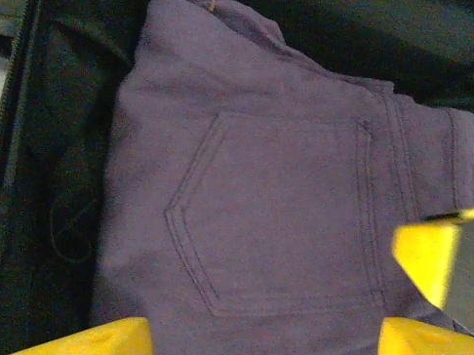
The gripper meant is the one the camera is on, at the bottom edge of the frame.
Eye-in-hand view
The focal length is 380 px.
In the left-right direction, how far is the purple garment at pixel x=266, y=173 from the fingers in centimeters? 0.2cm to the right
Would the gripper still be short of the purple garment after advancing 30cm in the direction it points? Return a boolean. false
